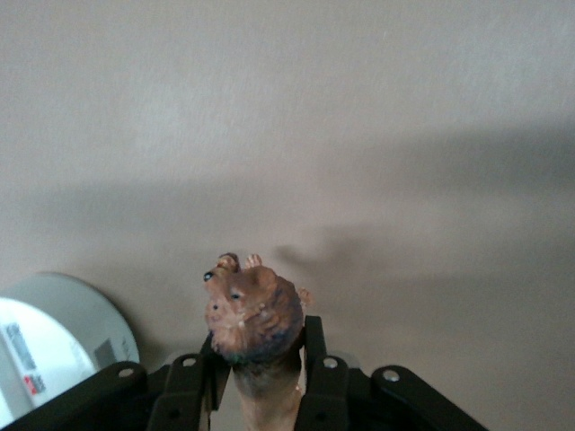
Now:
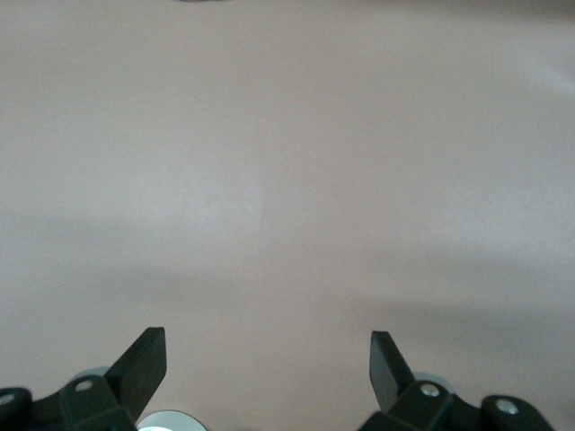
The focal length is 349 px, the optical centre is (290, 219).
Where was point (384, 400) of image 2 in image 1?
on the gripper
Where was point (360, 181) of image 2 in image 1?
out of view
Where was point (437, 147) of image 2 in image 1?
out of view
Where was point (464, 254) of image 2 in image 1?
out of view
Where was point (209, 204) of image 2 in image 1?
out of view
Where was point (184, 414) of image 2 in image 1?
[51, 275]
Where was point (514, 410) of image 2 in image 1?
on the gripper
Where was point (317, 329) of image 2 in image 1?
[243, 27]
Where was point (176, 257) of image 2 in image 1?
out of view
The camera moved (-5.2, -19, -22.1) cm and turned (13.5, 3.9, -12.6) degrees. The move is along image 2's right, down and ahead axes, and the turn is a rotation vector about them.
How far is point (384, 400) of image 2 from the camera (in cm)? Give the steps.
Same point in image 1: it moves with the camera, so can't triangulate
Depth ~ 12.7 cm
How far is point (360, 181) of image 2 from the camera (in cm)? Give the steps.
Same point in image 1: out of view, so can't triangulate
Depth ~ 41.2 cm
